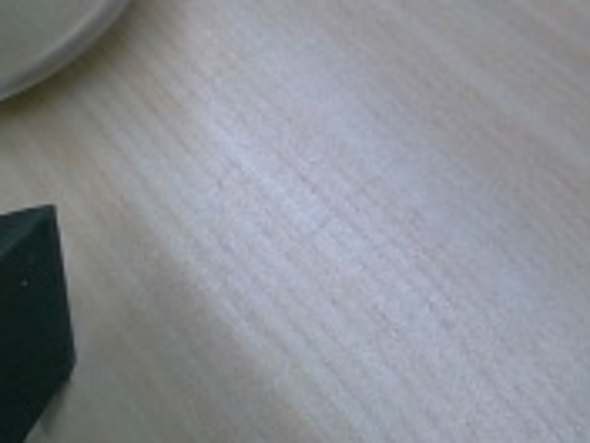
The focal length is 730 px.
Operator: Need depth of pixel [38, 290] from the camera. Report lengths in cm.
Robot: 8.9
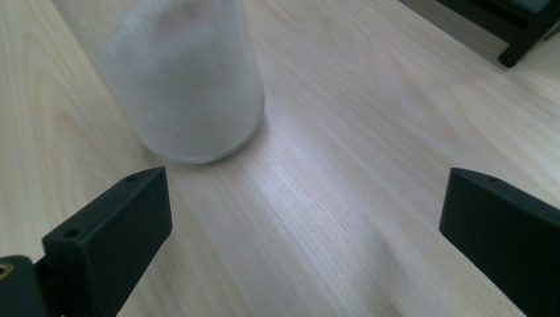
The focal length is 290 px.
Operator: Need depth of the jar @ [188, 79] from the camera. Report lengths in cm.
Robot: 13.5
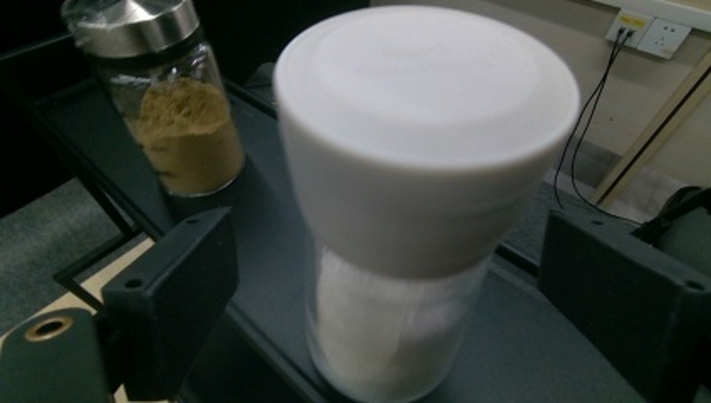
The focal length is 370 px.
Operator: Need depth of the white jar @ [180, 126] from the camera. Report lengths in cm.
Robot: 24.6
